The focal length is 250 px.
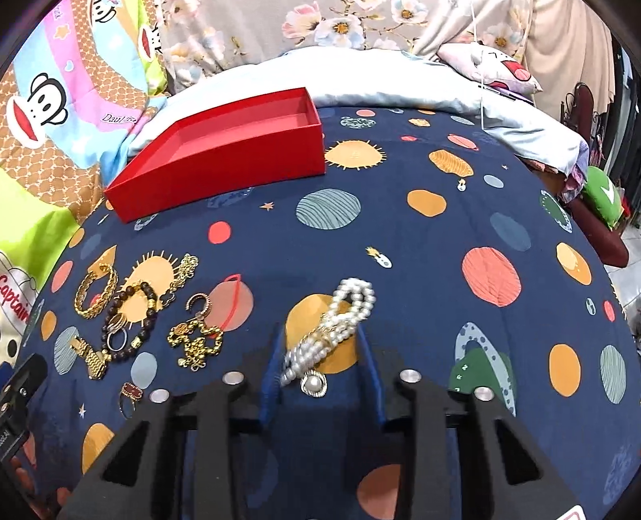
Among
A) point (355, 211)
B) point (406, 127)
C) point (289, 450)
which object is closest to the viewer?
point (289, 450)

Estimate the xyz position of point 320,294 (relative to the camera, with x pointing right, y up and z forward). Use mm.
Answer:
(0, -20, 145)

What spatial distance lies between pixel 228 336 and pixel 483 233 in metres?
0.192

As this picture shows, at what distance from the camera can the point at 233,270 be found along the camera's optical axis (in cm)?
16.3

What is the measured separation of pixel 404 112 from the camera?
36.5 centimetres

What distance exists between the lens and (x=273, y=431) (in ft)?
0.317

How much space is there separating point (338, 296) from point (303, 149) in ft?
0.451

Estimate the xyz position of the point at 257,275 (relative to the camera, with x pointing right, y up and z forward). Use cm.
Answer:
(-4.1, -1.0, 15.8)

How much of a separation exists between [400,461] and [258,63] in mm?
1321

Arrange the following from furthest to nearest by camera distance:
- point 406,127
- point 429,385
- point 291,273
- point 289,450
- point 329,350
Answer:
point 406,127 → point 291,273 → point 329,350 → point 289,450 → point 429,385

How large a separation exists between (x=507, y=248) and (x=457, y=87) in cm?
57.6

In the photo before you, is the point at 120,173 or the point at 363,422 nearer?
the point at 363,422

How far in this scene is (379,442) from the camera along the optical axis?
0.290 feet

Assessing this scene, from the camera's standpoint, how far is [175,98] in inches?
25.92

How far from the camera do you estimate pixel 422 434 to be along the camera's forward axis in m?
0.050

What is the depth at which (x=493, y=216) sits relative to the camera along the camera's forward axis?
0.175 metres

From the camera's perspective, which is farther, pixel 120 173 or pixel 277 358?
pixel 120 173

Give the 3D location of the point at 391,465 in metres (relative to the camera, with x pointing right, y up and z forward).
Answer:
(0.032, -0.091, 0.080)

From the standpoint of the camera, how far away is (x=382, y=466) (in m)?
0.081

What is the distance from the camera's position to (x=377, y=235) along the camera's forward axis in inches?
6.72

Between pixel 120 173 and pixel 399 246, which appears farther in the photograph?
pixel 120 173

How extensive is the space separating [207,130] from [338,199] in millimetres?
331

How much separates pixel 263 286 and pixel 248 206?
0.086m
